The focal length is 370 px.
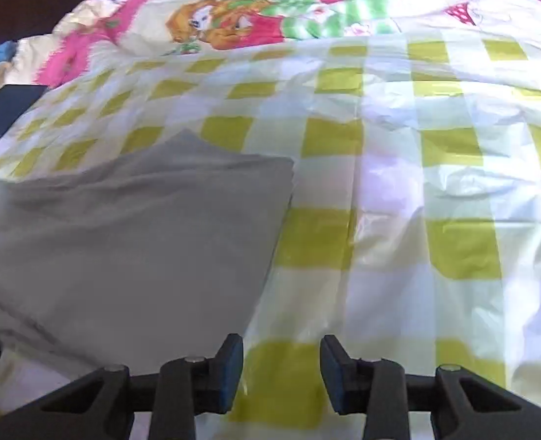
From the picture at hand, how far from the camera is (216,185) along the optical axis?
1.013ft

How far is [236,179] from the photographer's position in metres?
0.310

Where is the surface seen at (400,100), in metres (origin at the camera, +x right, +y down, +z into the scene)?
(0.136, -0.131, 0.360)

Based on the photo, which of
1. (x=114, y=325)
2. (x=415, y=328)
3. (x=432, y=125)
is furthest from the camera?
(x=432, y=125)

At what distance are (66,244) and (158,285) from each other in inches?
4.75

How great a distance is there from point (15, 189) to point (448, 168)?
47.3 cm

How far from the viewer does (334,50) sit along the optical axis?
0.496 meters

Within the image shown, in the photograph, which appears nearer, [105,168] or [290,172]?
[290,172]

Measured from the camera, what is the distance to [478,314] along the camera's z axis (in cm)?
19.6

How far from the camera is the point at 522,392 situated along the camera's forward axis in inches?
5.91

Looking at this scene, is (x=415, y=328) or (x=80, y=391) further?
(x=415, y=328)

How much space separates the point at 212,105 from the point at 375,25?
32.4cm

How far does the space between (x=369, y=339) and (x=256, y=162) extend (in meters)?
0.186

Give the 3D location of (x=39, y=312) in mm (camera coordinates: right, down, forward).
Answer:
(-187, 69, 245)

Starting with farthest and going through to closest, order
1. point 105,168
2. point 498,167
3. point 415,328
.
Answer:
point 105,168 > point 498,167 > point 415,328

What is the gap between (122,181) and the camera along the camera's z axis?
35.0 centimetres

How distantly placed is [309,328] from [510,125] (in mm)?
275

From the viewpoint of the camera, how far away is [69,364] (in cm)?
22.0

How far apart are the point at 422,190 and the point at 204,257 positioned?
0.178m

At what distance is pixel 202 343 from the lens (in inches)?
8.72

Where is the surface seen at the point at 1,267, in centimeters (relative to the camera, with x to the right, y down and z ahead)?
(-26.9, 4.0, 28.9)

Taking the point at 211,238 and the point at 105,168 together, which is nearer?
the point at 211,238

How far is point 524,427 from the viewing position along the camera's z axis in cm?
4.9
